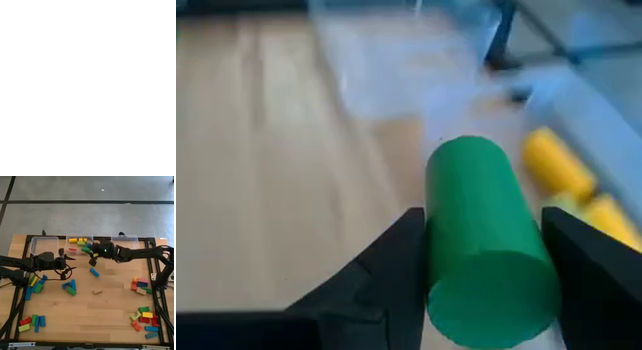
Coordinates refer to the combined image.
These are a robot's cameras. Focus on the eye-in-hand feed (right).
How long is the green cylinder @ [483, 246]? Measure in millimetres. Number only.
56

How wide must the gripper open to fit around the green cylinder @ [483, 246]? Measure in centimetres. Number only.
2.4

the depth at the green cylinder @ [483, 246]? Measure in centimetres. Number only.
7.9

